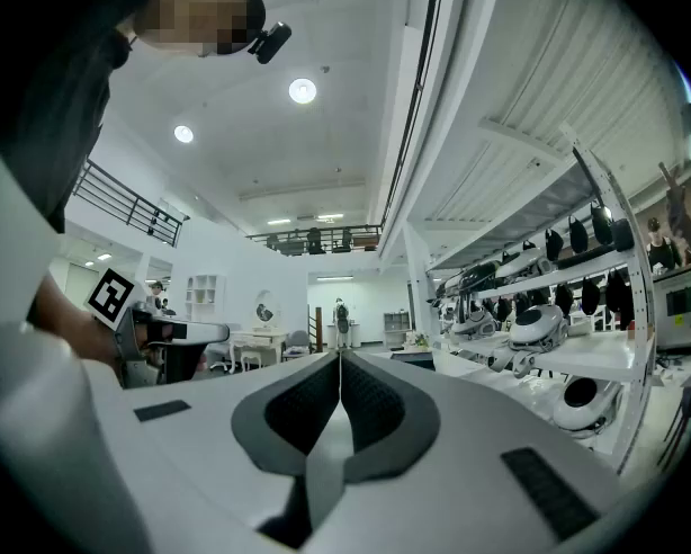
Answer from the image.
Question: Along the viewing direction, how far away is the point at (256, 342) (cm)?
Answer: Looks like 256.3 cm.

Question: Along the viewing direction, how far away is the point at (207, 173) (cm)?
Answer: Looks like 416.0 cm.

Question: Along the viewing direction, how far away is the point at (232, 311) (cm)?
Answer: Looks like 306.8 cm.

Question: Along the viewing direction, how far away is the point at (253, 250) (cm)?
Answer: Looks like 340.1 cm.

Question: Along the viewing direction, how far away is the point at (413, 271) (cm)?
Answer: Looks like 221.0 cm.

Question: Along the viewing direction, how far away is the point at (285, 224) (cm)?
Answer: Looks like 756.3 cm.

